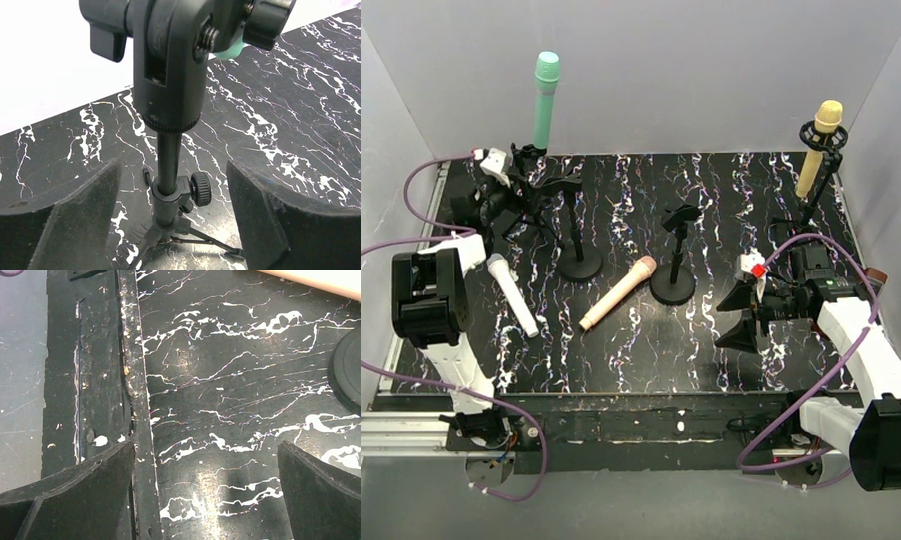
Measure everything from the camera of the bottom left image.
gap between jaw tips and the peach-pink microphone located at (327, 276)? approx. 0.253 m
